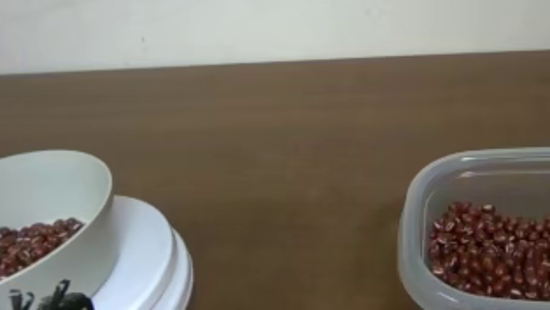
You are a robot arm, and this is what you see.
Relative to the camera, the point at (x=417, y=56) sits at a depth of 59.8 cm.
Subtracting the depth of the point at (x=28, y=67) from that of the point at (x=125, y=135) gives -18.1 cm.
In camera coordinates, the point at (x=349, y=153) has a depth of 46.2 cm.
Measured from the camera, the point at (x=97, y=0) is 66.9 cm away.
